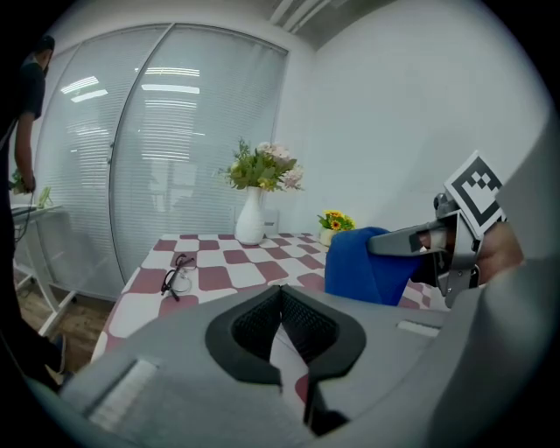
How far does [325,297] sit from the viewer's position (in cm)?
8.1

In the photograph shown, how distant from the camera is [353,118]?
1.854 ft

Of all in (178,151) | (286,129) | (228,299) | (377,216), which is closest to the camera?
(228,299)

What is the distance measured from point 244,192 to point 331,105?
2.780 feet

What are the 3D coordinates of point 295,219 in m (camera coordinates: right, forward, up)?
(0.123, 1.027, 0.023)

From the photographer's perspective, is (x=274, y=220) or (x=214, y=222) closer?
(x=214, y=222)

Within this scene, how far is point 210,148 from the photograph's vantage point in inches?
27.77

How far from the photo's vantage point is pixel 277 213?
99.0 cm

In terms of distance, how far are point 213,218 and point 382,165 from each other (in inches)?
38.57

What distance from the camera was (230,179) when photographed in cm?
40.6

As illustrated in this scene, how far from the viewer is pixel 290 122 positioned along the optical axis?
86.4 cm

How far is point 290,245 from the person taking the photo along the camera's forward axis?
0.50 m

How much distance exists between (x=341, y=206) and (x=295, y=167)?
0.43 metres

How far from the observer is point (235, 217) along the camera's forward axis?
2.794 ft

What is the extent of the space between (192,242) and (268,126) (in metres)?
0.90

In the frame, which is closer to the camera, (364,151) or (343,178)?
(364,151)

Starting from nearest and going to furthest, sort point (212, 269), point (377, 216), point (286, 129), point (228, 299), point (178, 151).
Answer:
point (228, 299) → point (212, 269) → point (377, 216) → point (178, 151) → point (286, 129)

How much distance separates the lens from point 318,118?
2.583 ft

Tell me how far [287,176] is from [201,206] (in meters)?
0.67

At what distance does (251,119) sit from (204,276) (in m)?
0.97

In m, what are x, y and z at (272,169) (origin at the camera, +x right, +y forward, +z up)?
(-0.020, 0.358, 0.150)

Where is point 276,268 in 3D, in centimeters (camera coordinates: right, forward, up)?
(-0.7, 32.9, -11.9)

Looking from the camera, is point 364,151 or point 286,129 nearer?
point 364,151
